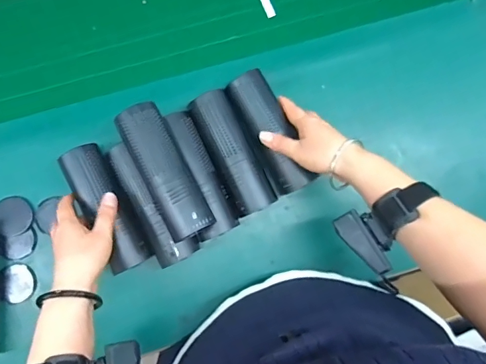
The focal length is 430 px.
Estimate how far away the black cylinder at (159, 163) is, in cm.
51.7
